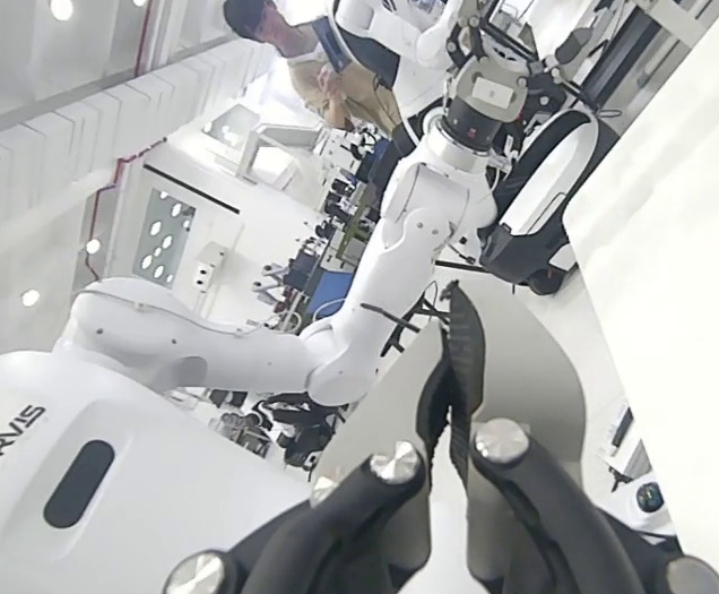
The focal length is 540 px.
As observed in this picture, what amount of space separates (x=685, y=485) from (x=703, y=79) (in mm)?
450

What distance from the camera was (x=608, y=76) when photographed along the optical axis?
7.683 feet

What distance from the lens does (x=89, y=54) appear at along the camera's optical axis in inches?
203.57

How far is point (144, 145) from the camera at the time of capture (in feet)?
18.41

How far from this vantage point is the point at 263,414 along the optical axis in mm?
5234

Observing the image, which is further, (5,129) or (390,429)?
(5,129)

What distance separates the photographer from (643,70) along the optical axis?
211.1cm

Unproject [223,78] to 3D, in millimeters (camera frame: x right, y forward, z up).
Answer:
(-1290, 5871, 2280)

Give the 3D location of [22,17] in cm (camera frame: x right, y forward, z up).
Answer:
(-240.4, 450.7, 206.5)

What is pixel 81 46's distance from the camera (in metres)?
5.07

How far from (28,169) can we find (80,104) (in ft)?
2.29

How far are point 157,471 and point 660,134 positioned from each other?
0.61 meters

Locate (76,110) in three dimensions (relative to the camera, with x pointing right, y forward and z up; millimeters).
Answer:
(-2269, 4958, 1557)

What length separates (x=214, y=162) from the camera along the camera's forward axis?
5891 mm

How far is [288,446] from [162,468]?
4546 mm

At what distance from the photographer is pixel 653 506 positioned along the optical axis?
25.68 inches

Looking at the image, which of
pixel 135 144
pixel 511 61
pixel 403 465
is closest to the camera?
pixel 403 465

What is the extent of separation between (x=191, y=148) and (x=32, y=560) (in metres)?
5.93

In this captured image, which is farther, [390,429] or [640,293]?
[640,293]

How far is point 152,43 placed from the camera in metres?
5.44

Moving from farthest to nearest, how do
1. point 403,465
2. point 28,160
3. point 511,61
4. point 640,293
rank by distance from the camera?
point 28,160
point 511,61
point 640,293
point 403,465

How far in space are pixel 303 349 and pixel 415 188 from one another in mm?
292

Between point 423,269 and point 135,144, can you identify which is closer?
point 423,269
